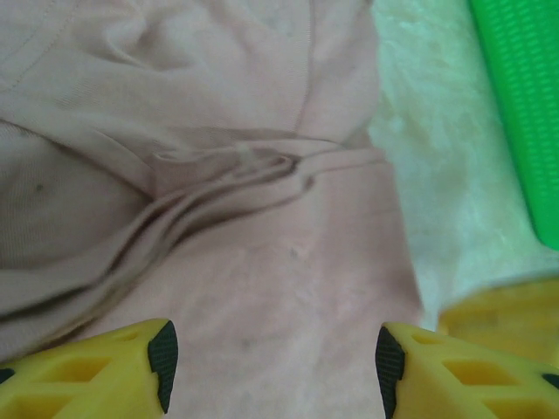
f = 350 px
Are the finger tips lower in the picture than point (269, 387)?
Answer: No
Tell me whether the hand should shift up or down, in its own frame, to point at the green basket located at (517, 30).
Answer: Up
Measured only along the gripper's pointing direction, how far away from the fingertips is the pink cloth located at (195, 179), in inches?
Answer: 2.5 in
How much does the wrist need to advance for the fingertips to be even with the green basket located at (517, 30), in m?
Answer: 0.287 m
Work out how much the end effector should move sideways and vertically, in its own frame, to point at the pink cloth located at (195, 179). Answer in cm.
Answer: Left 3.4 cm, up 2.2 cm
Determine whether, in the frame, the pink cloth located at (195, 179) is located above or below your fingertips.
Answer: Above
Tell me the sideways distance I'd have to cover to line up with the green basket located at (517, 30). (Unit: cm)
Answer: Right 22.1 cm
